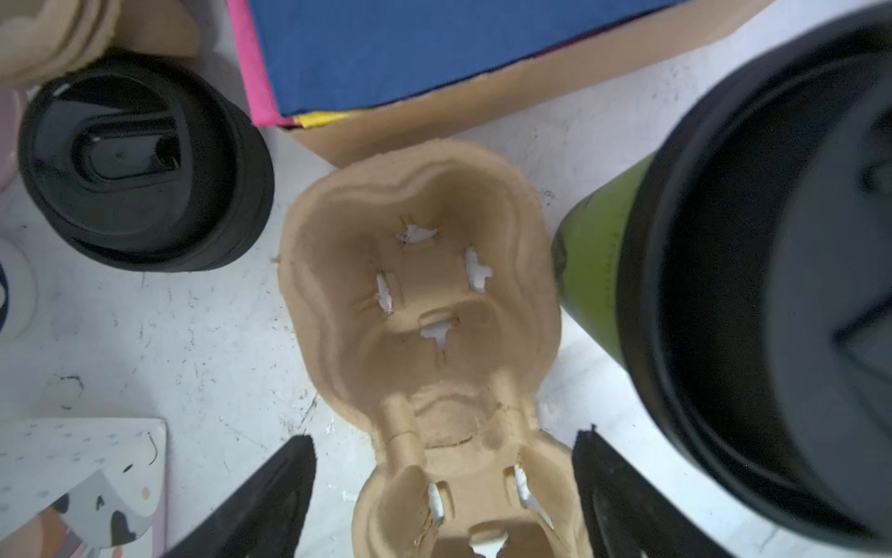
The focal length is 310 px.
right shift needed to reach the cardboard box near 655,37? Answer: yes
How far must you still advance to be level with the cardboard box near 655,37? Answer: about 8.9 cm
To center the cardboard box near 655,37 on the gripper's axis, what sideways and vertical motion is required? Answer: right by 8.5 cm, up by 11.1 cm
